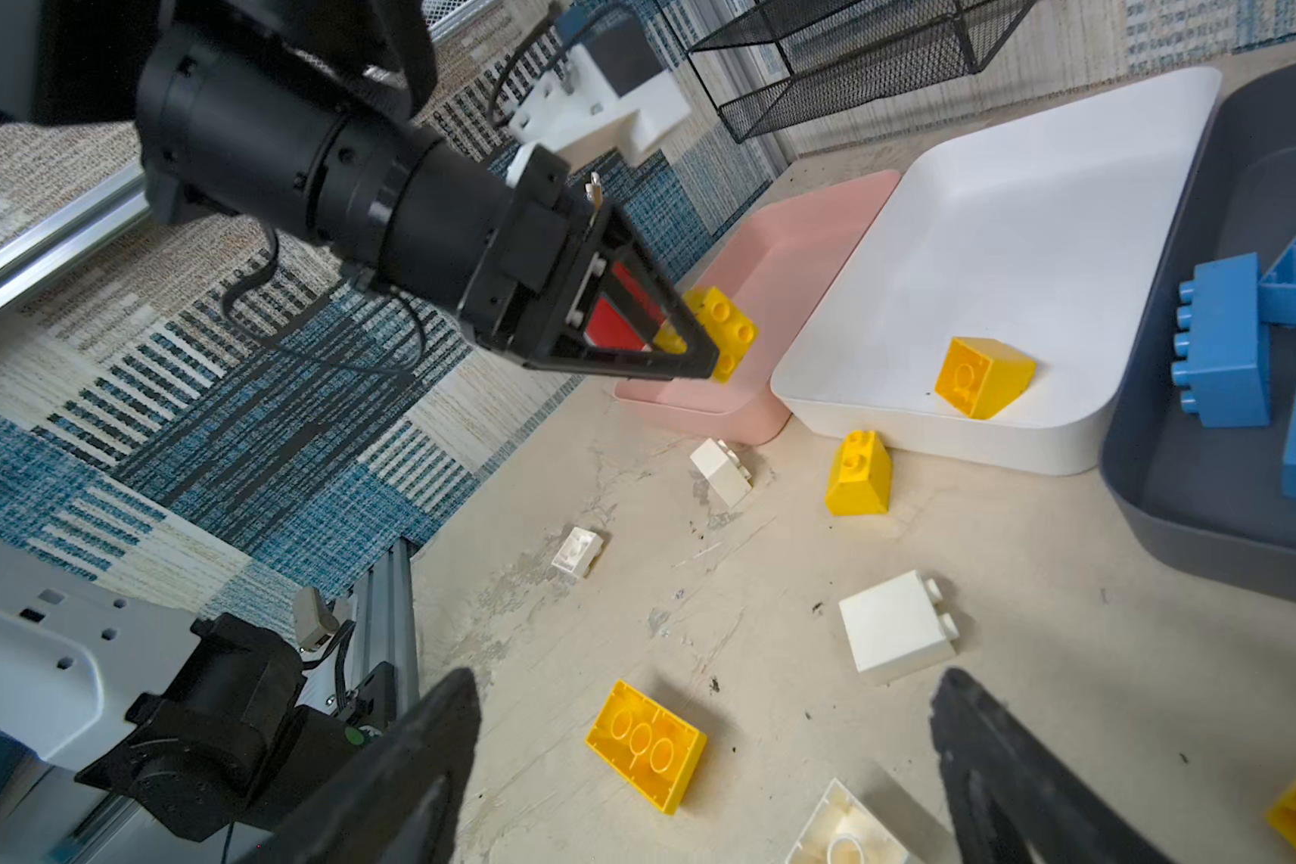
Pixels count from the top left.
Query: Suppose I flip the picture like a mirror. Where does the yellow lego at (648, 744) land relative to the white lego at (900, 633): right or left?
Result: right
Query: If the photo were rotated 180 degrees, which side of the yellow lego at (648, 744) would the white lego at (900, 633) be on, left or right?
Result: left
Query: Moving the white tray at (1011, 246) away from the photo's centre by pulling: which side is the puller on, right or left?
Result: right
